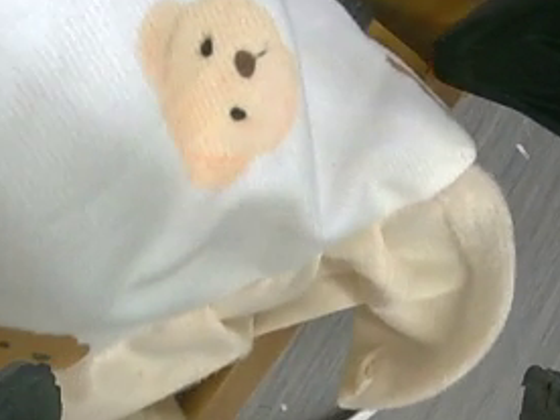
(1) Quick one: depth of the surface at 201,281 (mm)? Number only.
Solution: 167
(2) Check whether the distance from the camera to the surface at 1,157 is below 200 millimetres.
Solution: Yes.
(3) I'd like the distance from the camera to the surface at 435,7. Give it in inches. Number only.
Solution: 9.7
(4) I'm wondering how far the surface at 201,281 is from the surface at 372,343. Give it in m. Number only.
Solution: 0.069
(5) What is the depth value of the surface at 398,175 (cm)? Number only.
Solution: 17.9
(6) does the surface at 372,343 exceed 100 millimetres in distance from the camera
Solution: Yes.
